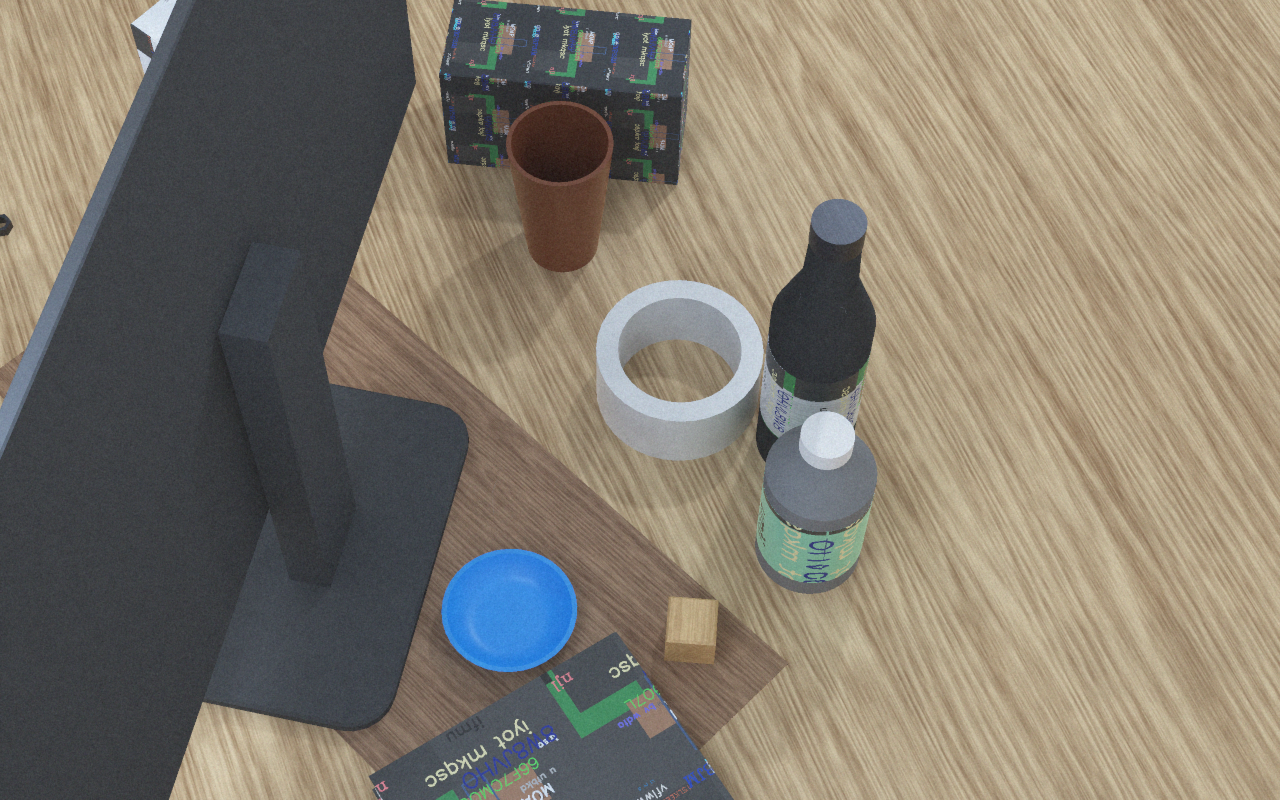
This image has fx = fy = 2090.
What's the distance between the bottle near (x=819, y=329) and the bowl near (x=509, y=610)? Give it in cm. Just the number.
25
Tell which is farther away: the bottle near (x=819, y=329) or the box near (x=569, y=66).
box
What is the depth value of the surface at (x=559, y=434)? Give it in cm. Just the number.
131
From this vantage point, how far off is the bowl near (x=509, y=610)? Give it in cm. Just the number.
124
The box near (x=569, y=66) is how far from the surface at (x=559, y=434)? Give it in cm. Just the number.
24
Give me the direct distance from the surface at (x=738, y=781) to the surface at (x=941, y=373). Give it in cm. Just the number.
31
